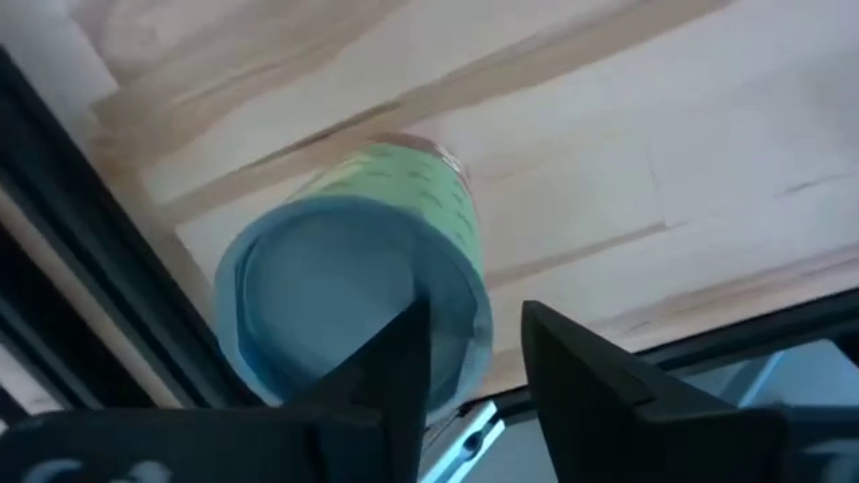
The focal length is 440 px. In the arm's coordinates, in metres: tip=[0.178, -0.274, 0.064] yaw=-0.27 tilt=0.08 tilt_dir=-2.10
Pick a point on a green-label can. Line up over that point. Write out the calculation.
Green-label can: at (357, 309)
Spot straight below the gripper: (474, 321)
Offset right in the image ≈ -0.028 m
Offset up in the image ≈ 0.006 m
Image right, in the arm's axes = (cos(yaw), sin(yaw)) = (cos(-0.27), sin(-0.27)) = (0.964, -0.267)
Image up, in the arm's axes = (-sin(yaw), cos(yaw)) = (0.267, 0.964)
Move = offset right × image right + offset up × image up = -0.028 × (0.964, -0.267) + 0.006 × (0.267, 0.964) = (-0.025, 0.013) m
Goal = tip + move = (0.178, -0.274) + (-0.025, 0.013) = (0.153, -0.261) m
Length of the move = √((-0.025)² + 0.013²) = 0.028 m
Lined up before the move (within 0.02 m)? 0.028 ≥ 0.02, so no
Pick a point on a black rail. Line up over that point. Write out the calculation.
Black rail: at (81, 269)
Spot straight below the gripper: (474, 321)
Offset right in the image ≈ -0.156 m
Offset up in the image ≈ -0.018 m, ignoring height (the point only appears above the landing spot because of the viewpoint)
Image right, in the arm's axes = (cos(yaw), sin(yaw)) = (cos(-0.27), sin(-0.27)) = (0.964, -0.267)
Image up, in the arm's axes = (-sin(yaw), cos(yaw)) = (0.267, 0.964)
Move = offset right × image right + offset up × image up = -0.156 × (0.964, -0.267) + (-0.018) × (0.267, 0.964) = (-0.155, 0.024) m
Goal = tip + move = (0.178, -0.274) + (-0.155, 0.024) = (0.023, -0.250) m
Length of the move = √((-0.155)² + 0.024²) = 0.157 m
Lined up before the move (within 0.02 m)? 0.157 ≥ 0.02, so no
